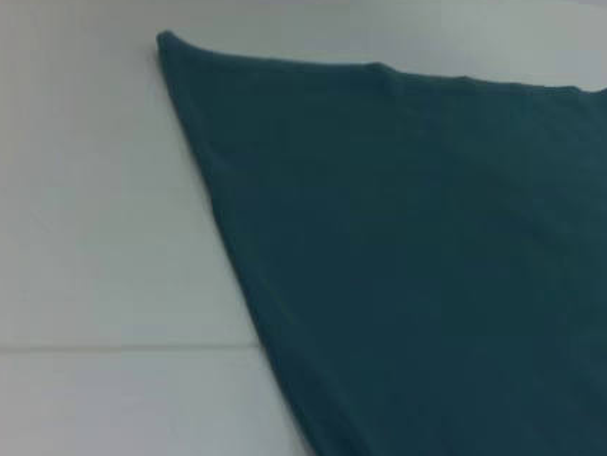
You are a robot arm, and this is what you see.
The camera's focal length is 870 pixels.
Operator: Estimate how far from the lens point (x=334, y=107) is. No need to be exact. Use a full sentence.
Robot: The distance from the camera to point (x=334, y=107) is 633 mm.
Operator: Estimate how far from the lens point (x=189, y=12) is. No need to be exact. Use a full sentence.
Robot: The distance from the camera to point (x=189, y=12) is 733 mm.
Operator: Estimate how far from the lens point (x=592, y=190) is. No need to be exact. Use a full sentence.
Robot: The distance from the camera to point (x=592, y=190) is 627 mm.
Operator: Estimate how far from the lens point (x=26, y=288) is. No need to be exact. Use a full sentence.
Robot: The distance from the camera to point (x=26, y=288) is 394 mm.
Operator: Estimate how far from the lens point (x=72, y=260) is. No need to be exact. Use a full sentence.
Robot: The distance from the camera to point (x=72, y=260) is 419 mm.
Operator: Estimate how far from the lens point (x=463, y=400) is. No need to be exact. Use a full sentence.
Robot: The distance from the camera to point (x=463, y=400) is 404 mm.
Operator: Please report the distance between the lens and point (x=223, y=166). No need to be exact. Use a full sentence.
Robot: The photo places point (x=223, y=166) at a depth of 526 mm.
